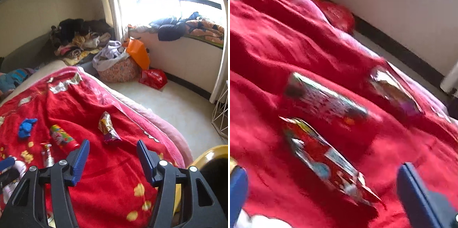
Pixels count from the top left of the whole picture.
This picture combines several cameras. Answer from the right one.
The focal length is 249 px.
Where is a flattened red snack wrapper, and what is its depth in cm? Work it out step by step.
Location: (327, 166)
Edge pixels: (314, 174), (337, 151)
Span in the image = sqrt((337 - 314)^2 + (174 - 151)^2) = 33 px
Actual span ≈ 2.4 cm
Distance from the camera = focal length * actual span / span in the image = 249 * 2.4 / 33 = 18.1 cm
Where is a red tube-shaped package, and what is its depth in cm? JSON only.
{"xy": [325, 100], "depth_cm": 21.4}
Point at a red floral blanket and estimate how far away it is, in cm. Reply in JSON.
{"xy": [247, 41], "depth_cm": 23.7}
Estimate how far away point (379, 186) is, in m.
0.195
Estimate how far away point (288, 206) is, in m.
0.161
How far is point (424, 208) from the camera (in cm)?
7.9
